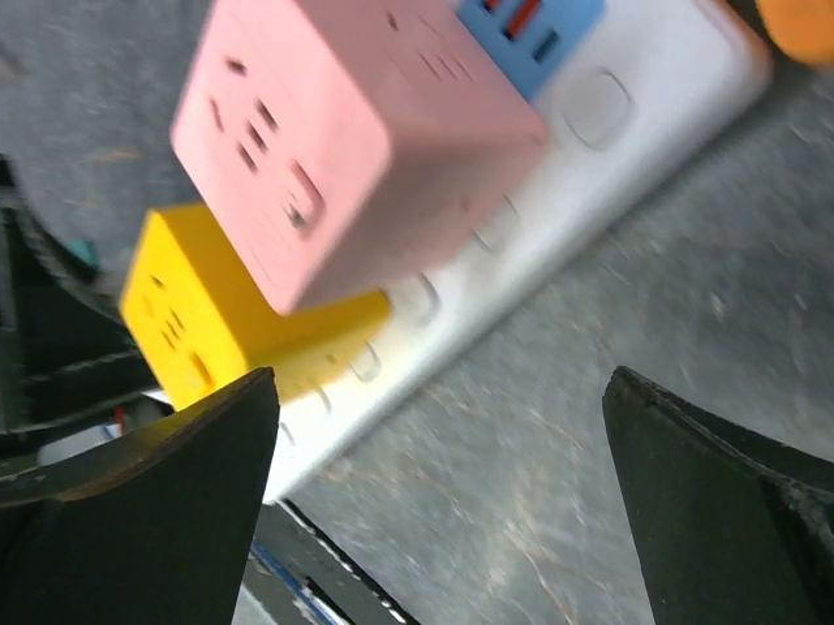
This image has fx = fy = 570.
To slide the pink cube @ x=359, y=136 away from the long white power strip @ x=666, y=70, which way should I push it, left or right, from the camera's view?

left

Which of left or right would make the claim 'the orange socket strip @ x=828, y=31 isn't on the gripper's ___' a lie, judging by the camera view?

right

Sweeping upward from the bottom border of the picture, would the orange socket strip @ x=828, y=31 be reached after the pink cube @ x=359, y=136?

yes

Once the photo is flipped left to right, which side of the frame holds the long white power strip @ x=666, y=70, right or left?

left

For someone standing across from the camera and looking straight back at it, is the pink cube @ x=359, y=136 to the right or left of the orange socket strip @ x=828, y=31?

right

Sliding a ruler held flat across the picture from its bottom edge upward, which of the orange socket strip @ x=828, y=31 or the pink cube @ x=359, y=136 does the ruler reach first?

the pink cube

